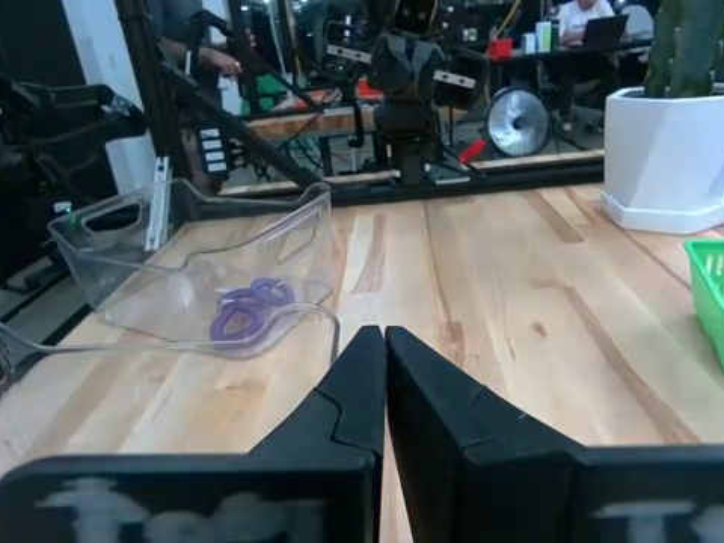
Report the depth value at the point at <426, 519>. 7.6 cm
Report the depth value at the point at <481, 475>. 5.4 cm
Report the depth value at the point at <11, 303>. 267.0 cm
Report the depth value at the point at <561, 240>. 55.4 cm
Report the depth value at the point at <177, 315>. 45.0 cm
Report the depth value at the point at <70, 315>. 51.7 cm
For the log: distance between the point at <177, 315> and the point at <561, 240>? 41.4 cm
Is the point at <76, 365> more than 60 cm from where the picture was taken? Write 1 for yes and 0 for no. 0
